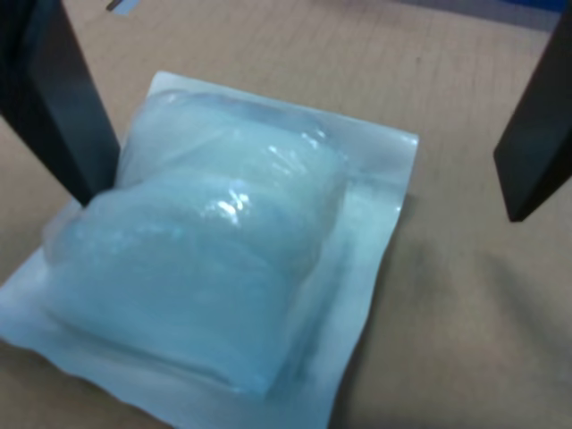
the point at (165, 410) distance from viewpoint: 0.098 m
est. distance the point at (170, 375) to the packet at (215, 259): 0.024 m
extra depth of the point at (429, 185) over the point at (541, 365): 0.035 m
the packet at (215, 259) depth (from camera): 0.095 m
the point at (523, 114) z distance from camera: 0.109 m
